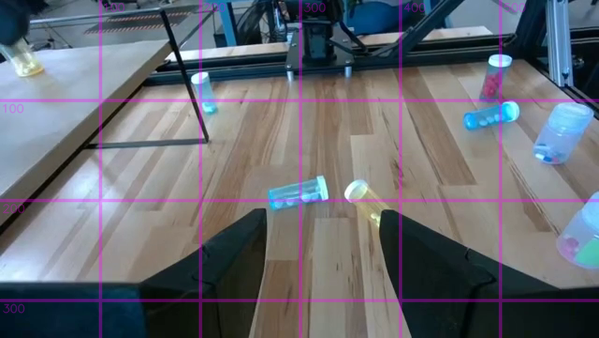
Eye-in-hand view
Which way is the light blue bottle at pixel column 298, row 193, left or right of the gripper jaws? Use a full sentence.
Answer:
With the gripper as reference, the light blue bottle at pixel column 298, row 193 sits to the left.
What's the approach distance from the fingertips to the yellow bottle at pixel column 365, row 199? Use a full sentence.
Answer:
Counting only the direction the gripper points, the yellow bottle at pixel column 365, row 199 is ahead of the jaw tips by 185 mm.
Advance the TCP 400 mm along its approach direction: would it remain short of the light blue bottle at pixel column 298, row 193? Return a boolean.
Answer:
false
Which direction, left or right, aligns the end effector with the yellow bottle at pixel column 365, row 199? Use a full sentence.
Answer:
Aligning the TCP with the yellow bottle at pixel column 365, row 199 requires a shift to the right.
